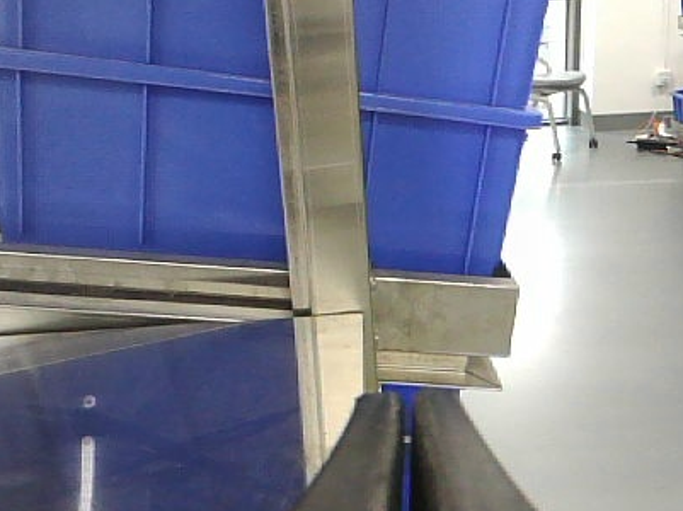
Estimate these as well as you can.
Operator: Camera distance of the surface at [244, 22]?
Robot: 0.696 meters
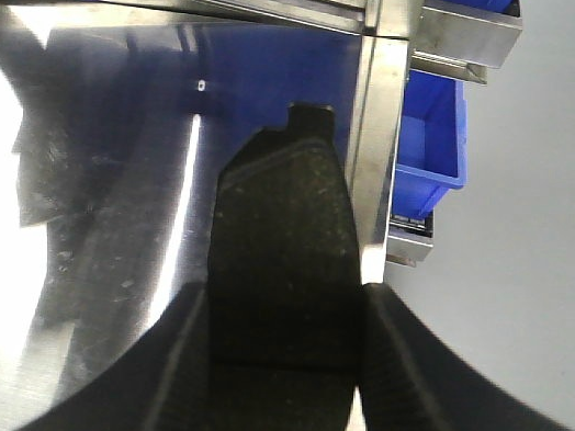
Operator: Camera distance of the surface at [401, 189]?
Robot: 1.173 meters
